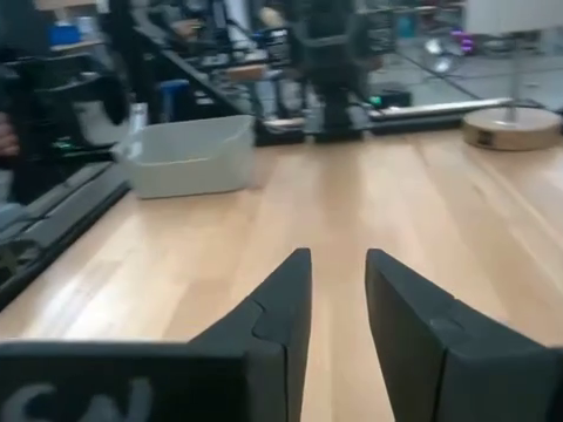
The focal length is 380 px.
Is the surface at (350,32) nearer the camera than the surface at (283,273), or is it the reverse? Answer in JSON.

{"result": "surface at (283,273)"}

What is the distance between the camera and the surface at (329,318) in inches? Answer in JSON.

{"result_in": 12.3}

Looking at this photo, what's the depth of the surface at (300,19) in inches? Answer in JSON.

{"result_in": 21.0}

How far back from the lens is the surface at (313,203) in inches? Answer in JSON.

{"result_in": 19.9}

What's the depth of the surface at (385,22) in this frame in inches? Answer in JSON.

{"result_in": 20.5}

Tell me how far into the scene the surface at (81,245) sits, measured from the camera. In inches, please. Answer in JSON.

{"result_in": 19.6}

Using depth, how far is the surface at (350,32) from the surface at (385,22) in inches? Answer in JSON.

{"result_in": 2.1}

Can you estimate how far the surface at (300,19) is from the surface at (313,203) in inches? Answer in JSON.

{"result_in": 10.3}

